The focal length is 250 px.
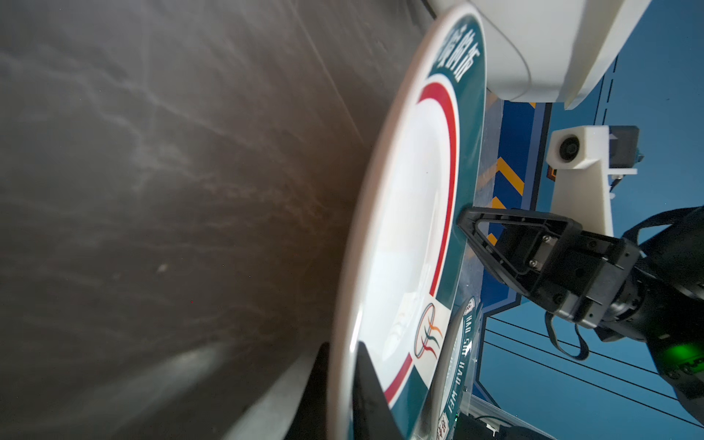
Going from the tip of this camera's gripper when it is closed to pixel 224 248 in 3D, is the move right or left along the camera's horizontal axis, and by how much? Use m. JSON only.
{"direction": "left", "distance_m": 0.033}

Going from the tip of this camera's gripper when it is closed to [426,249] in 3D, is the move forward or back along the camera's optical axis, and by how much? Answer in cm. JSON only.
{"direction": "forward", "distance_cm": 7.4}

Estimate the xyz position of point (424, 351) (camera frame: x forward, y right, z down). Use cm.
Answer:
(19.0, 6.2, 9.8)

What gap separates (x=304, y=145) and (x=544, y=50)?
0.555 feet

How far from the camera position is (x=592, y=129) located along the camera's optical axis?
0.192 metres

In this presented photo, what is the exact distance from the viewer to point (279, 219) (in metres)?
0.083

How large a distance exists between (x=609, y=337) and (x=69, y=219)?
370 millimetres

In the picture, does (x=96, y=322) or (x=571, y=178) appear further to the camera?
(x=571, y=178)

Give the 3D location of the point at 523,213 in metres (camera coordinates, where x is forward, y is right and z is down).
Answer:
(0.202, 0.148, -0.002)

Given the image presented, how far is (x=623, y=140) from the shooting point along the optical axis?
19.0cm

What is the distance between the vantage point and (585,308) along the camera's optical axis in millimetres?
176

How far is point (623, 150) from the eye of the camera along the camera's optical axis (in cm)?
19.0

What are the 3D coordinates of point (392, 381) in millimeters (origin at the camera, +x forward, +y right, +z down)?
(147, 30, 93)

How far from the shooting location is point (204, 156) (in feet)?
0.203

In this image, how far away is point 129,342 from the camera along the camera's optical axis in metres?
0.055

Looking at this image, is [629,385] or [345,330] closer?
[345,330]

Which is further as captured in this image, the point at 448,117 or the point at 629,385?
the point at 629,385

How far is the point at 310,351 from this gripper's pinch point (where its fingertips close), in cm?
1.8

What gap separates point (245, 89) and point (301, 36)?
0.029m

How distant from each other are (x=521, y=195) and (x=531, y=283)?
0.420 metres

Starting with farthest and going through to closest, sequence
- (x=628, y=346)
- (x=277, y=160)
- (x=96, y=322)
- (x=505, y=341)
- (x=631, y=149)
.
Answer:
(x=505, y=341) > (x=628, y=346) > (x=631, y=149) > (x=277, y=160) > (x=96, y=322)

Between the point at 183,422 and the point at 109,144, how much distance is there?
68mm

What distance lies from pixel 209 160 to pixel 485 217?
210 millimetres

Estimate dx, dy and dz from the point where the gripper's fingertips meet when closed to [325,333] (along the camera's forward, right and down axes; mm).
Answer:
(18, -7, -1)

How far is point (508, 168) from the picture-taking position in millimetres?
540

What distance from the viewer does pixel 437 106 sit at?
0.411 ft

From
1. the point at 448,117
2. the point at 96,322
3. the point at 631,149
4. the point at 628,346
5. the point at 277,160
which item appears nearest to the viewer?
the point at 96,322
